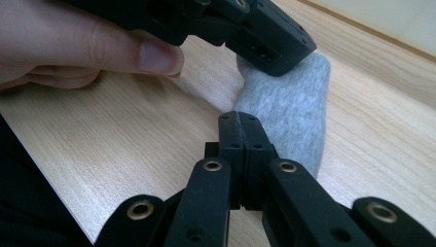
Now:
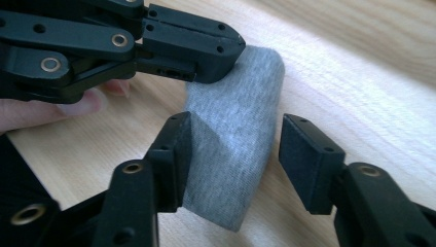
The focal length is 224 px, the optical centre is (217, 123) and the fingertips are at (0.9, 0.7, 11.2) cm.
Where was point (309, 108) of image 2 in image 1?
[336, 110]
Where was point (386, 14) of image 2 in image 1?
[384, 55]
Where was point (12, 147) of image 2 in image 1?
[3, 118]
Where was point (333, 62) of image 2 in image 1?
[352, 79]
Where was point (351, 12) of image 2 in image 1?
[359, 49]
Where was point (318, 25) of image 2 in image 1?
[335, 53]
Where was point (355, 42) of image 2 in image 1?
[366, 69]
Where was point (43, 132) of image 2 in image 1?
[49, 105]
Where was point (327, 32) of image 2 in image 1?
[343, 59]
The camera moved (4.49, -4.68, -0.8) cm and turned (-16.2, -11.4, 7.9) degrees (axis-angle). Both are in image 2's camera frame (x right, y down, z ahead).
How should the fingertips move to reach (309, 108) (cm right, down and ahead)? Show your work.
Same point in image 1: (336, 110)
Lens distortion: small
Corrected for the turn = (336, 110) rotated by (16.2, 11.4, -7.9) degrees = (405, 12)
Parallax in x = 405 - 309 = 96 px
Pixels from centre = 405 - 217 = 188 px
Depth = (focal length * move right - pixels from centre * move ahead) / parallax = (224 * 4.49 - 188 * (-0.8)) / 96 = (1005.76 - (-150.4)) / 96 = 1156.16 / 96 = 12.0 cm
Right of the camera = (x - centre x) * depth / focal length = (309 - 217) * 12.0 / 224 = 4.9 cm
Down from the camera = (y - centre y) * depth / focal length = (108 - 123) * 12.0 / 224 = -0.8 cm
Offset = (right, down, depth) - fingertips = (4.9, -0.8, 12.0) - (0.9, 0.7, 11.2) = (4.0, -1.5, 0.8) cm
Would closing now pinch that exact spot? maybe
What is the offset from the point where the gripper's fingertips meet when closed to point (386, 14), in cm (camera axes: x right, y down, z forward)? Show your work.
Same point in image 1: (384, 55)
Lens distortion: small
Corrected for the turn = (384, 55) rotated by (16.2, 11.4, -7.9) degrees = (488, -87)
Parallax in x = 488 - 386 = 102 px
Pixels from centre = 488 - 217 = 271 px
Depth = (focal length * move right - pixels from centre * move ahead) / parallax = (224 * 4.49 - 271 * (-0.8)) / 102 = (1005.76 - (-216.8)) / 102 = 1222.56 / 102 = 12.0 cm
Right of the camera = (x - centre x) * depth / focal length = (386 - 217) * 12.0 / 224 = 9.1 cm
Down from the camera = (y - centre y) * depth / focal length = (14 - 123) * 12.0 / 224 = -5.8 cm
Offset = (right, down, depth) - fingertips = (9.1, -5.8, 12.0) - (0.9, 0.7, 11.2) = (8.2, -6.5, 0.8) cm
Would closing now pinch that exact spot? no
